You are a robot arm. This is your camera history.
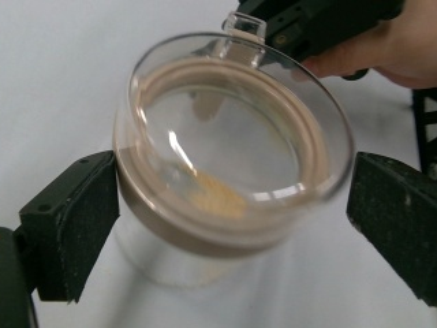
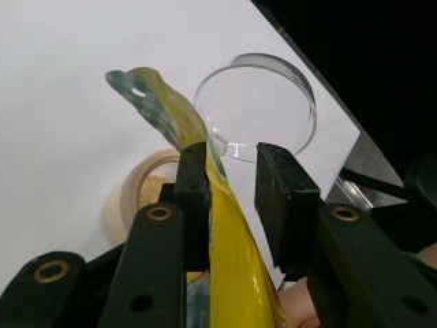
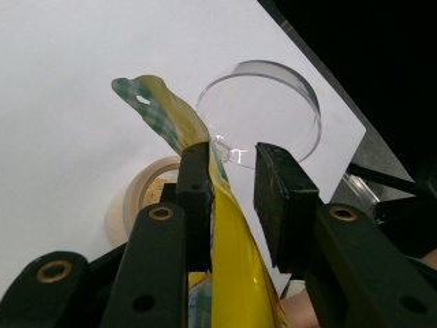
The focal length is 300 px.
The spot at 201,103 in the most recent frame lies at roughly 19 cm from the camera.
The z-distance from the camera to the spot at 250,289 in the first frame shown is 17 cm.
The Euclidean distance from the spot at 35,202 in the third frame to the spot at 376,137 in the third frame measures 165 cm.
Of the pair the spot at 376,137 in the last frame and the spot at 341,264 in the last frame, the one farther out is the spot at 376,137 in the last frame.
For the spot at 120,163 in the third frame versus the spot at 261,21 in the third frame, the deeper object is the spot at 261,21 in the third frame.
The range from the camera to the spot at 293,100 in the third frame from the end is 13 cm.
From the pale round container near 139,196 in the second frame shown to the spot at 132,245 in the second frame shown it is 14 cm.
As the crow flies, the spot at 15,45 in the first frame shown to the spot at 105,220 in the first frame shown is 20 cm.
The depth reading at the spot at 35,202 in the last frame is 24 cm.
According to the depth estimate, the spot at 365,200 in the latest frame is 146 cm from the camera.
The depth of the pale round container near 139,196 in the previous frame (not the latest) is 20 cm.
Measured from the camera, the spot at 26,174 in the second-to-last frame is 24 cm away.
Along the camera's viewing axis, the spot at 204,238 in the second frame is 8 cm out.
